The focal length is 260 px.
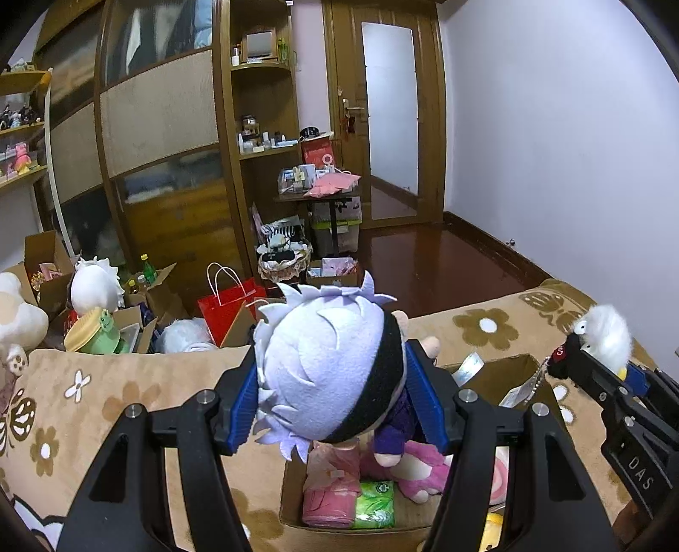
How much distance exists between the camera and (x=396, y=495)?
19.8 centimetres

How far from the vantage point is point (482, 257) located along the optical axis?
1634mm

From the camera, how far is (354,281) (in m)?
1.247

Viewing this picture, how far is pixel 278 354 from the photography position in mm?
91

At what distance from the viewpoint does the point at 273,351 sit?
0.303ft

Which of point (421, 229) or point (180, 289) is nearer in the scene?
point (180, 289)

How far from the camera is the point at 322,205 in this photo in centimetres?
144.5

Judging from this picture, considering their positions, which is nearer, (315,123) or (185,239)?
(185,239)

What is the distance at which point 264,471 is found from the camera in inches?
9.28

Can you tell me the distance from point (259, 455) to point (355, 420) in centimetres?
25.4

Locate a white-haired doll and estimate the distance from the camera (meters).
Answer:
(328, 369), 0.087 meters

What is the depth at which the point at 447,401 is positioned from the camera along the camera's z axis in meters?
0.072

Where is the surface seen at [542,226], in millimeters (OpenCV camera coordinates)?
(1160, -283, 1156)

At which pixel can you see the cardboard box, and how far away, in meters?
[294, 497], 0.151 meters

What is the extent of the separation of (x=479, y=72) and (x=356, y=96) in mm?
911

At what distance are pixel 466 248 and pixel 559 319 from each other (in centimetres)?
148.2

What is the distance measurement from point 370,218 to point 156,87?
5.594ft

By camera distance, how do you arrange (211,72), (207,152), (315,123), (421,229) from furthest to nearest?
(421,229), (315,123), (207,152), (211,72)

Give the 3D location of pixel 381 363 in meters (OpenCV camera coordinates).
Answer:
(0.015, 0.032, 0.093)
